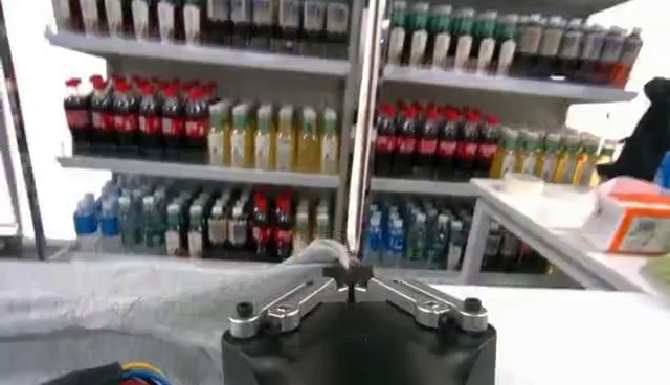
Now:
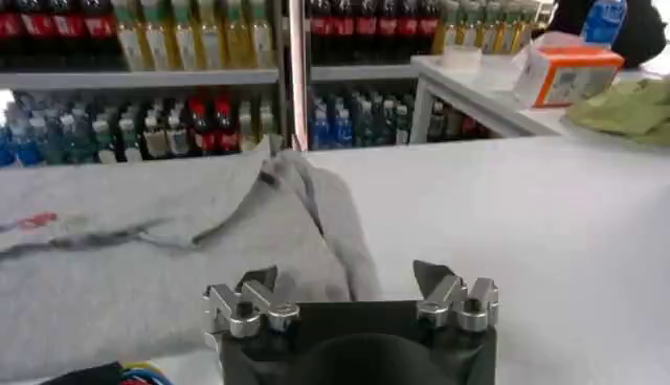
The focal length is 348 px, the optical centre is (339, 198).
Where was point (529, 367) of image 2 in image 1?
out of view
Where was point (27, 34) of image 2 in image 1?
[139, 130]
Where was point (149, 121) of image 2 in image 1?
[215, 210]
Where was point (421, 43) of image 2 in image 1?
[479, 164]
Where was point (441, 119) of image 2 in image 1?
[497, 239]
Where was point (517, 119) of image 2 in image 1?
[589, 264]
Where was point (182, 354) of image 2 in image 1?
out of view
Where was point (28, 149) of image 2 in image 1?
[110, 222]
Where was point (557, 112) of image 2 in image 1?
[635, 261]
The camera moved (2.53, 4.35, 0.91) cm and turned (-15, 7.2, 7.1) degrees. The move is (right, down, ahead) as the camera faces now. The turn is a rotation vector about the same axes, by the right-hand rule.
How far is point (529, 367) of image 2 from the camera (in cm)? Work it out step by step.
Same point in image 1: out of view, so can't triangulate
Depth ≈ 20.1 cm
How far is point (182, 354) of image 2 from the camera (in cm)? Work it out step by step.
Same point in image 1: out of view, so can't triangulate
Depth ≈ 19.9 cm
